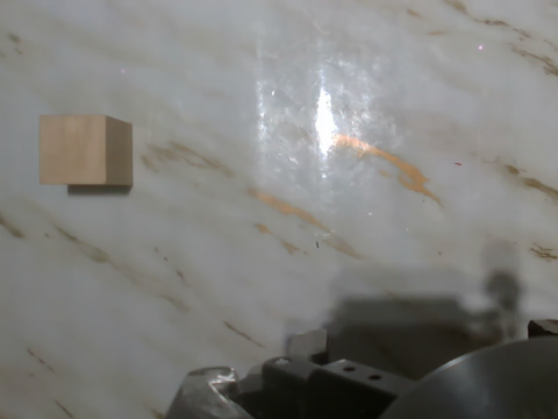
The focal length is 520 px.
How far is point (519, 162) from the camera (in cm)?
42.7
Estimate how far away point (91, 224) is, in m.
0.428
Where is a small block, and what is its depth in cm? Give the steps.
Position in the image: (84, 140)
Opposite edges: (86, 115), (86, 184)
Size in the image = 184 - 115 = 69 px
Real size: about 4.9 cm
Depth = focal length * real size / size in the image = 520 * 4.9 / 69 = 36.9 cm
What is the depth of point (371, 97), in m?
0.425
